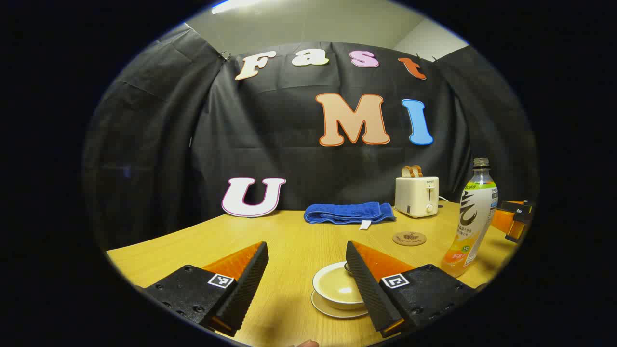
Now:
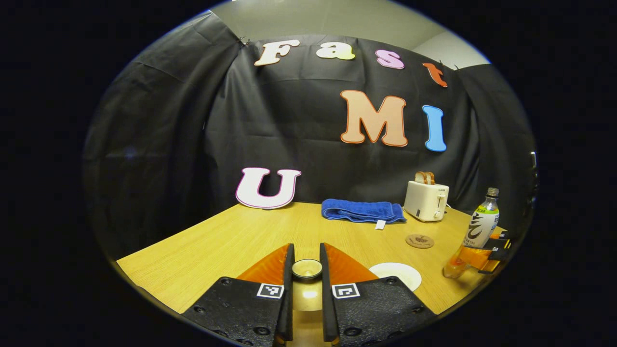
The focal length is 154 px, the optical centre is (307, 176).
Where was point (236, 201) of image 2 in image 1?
[223, 211]
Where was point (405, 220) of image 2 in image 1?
[394, 219]
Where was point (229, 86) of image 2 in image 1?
[212, 101]
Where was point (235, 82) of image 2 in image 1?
[218, 97]
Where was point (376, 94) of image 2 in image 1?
[352, 94]
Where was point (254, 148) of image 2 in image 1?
[239, 159]
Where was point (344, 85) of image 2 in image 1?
[319, 89]
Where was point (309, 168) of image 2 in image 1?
[293, 176]
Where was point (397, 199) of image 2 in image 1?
[387, 199]
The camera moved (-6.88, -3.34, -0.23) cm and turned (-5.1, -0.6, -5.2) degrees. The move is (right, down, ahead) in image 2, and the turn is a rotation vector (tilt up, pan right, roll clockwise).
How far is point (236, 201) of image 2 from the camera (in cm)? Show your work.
Same point in image 1: (223, 211)
Lens distortion: too large to triangulate
Depth ≈ 72.4 cm
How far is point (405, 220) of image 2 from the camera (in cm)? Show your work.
Same point in image 1: (394, 219)
Lens distortion: too large to triangulate
Depth ≈ 46.2 cm
